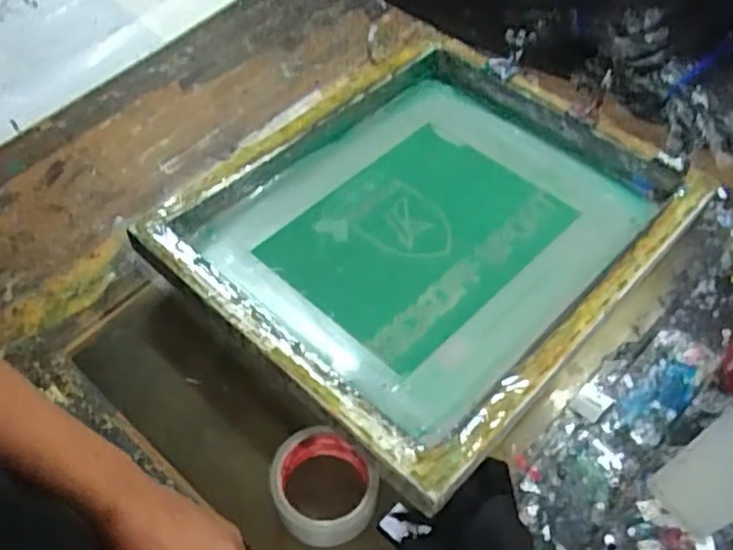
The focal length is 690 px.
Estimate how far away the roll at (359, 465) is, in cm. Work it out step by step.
Edges: (322, 425), (322, 549)
Real size ≈ 10.8 cm
Apparent size = 549 - 425 = 124 px
Distance = focal length × real size / apparent size = 690 × 10.8 / 124 = 60.1 cm
